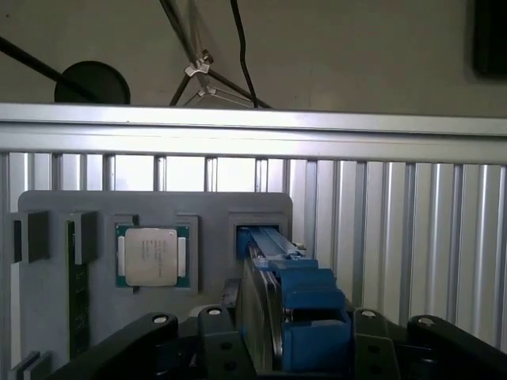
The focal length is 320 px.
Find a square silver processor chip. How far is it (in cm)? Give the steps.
Pixel: (150, 247)
Edge pixels: (151, 228), (151, 286)
Apparent span = 286 - 228 = 58 px
Physical span ≈ 4.2 cm
Distance from the camera = focal length * physical span / apparent span = 320 * 4.2 / 58 = 23.2 cm
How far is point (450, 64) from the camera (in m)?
1.090
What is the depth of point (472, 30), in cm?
110.0
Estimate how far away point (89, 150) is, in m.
0.246
